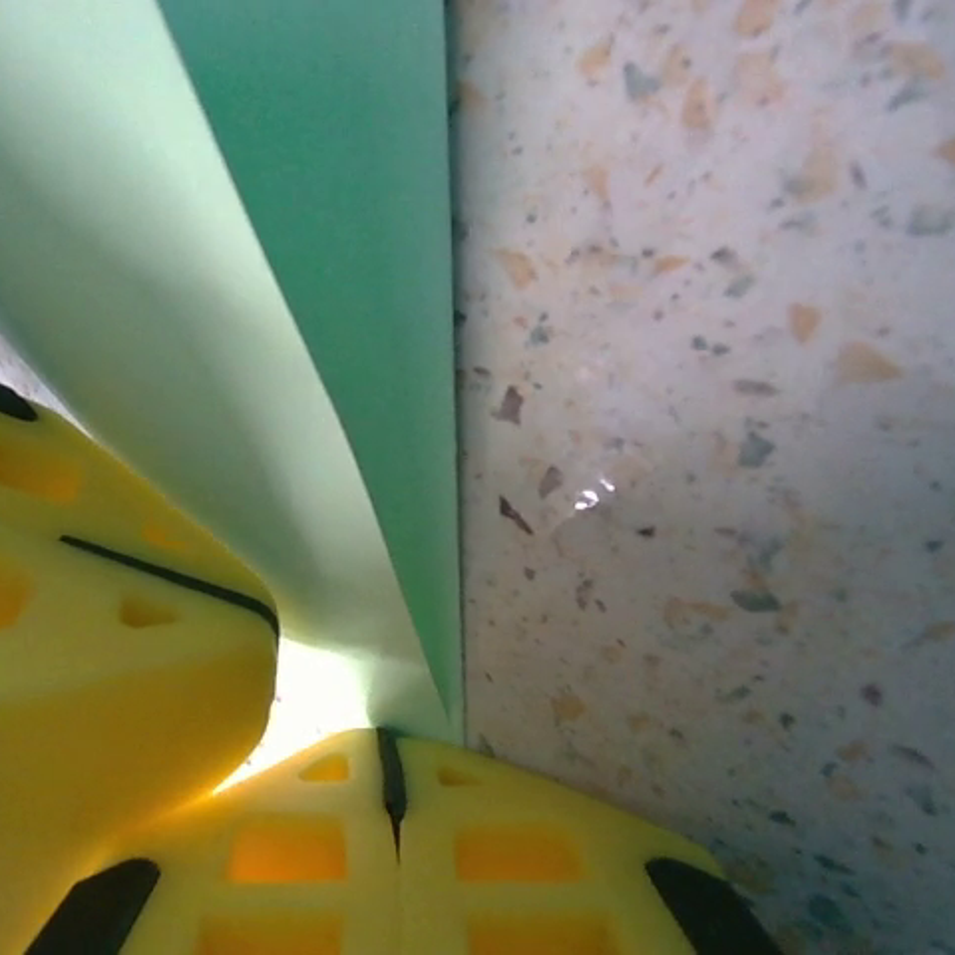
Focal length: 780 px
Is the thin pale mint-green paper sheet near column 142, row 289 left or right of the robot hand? Left, I think.
